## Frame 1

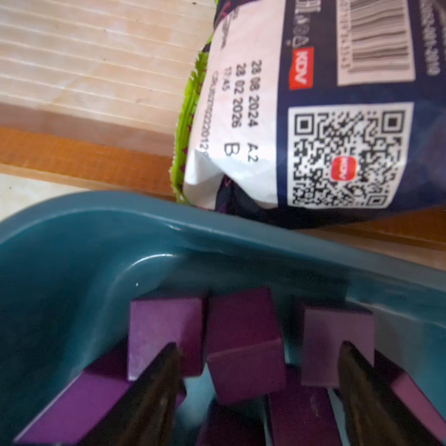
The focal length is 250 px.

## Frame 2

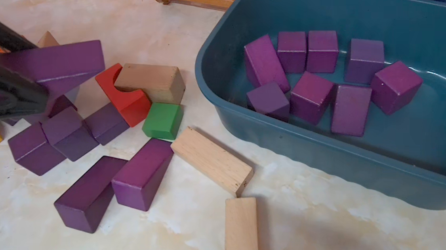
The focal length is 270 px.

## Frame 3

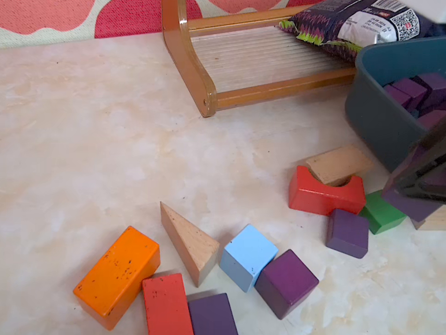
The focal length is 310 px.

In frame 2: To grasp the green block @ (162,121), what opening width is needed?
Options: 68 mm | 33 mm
33 mm
